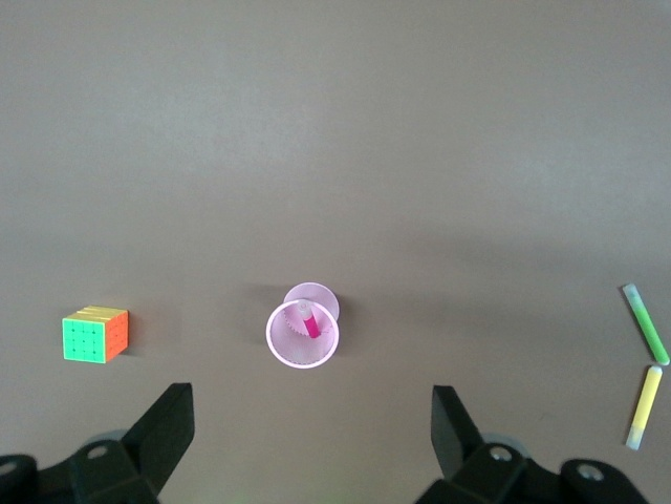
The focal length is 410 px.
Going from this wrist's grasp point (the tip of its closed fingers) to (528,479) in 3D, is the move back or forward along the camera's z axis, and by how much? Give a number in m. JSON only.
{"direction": "back", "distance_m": 0.064}

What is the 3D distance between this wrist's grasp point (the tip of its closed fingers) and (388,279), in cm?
42.7

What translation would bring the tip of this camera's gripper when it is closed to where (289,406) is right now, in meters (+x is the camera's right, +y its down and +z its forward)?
(-0.064, 0.169, 0.460)

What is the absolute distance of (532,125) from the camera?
21.07 inches

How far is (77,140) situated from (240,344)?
1.214ft

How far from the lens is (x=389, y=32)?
521 mm

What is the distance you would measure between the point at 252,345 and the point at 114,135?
0.355 m

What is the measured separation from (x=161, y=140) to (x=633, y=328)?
2.362 feet

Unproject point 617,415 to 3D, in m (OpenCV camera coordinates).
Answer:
(0.419, 0.238, 0.605)

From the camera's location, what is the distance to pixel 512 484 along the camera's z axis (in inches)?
3.69

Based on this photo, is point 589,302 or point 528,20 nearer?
point 528,20

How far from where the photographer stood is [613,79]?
20.50 inches

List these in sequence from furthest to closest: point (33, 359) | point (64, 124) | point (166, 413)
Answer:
point (33, 359)
point (64, 124)
point (166, 413)

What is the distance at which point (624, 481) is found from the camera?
9.3 centimetres

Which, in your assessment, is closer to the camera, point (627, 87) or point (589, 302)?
point (627, 87)

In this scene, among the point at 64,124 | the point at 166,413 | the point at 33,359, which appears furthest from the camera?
the point at 33,359

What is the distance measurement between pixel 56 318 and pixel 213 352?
0.807 ft

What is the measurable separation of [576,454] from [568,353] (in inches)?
6.56

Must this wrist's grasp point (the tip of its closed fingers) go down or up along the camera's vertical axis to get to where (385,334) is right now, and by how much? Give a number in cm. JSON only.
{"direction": "down", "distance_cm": 5.2}

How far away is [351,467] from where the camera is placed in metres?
0.639

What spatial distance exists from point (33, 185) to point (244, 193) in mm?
307

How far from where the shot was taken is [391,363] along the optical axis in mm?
605

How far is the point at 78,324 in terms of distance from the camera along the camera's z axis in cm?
55.2

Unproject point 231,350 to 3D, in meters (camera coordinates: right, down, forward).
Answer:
(-0.162, 0.141, 0.612)

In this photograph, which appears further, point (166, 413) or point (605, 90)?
point (605, 90)

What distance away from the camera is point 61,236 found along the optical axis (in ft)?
1.934

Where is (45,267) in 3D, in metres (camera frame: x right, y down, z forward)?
(-0.435, 0.016, 0.599)
